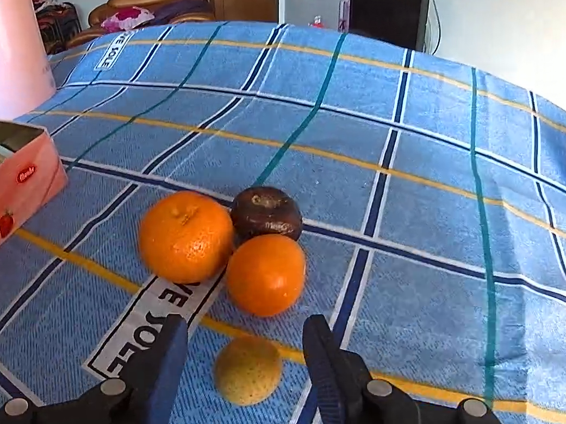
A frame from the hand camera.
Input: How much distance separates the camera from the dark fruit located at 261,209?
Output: Roughly 17 centimeters.
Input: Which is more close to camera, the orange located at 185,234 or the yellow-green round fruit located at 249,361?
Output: The yellow-green round fruit.
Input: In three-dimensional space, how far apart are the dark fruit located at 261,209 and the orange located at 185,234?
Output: Roughly 4 centimeters.
